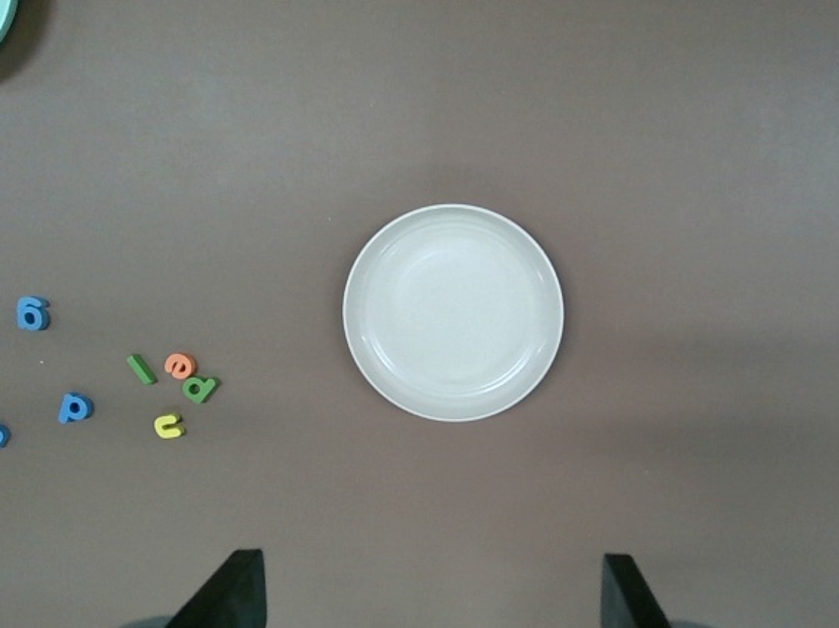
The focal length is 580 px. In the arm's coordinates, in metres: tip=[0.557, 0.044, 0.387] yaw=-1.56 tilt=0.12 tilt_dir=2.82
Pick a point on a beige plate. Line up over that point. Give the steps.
Beige plate: at (454, 313)
Going straight down, the gripper lands at: (476, 328)
Error right in the image ≈ -0.020 m
Error up in the image ≈ 0.015 m
Image right, in the arm's axes = (cos(yaw), sin(yaw)) = (cos(-1.56), sin(-1.56)) = (0.011, -1.000)
Image up, in the arm's axes = (-sin(yaw), cos(yaw)) = (1.000, 0.011)
Move = error right × image right + error up × image up = -0.020 × (0.011, -1.000) + 0.015 × (1.000, 0.011) = (0.015, 0.020) m
Target = tip + move = (0.557, 0.044) + (0.015, 0.020) = (0.572, 0.064) m
Length of the move = √(0.015² + 0.020²) = 0.025 m
Lined up already (within 0.02 m)? 0.025 ≥ 0.02, so no
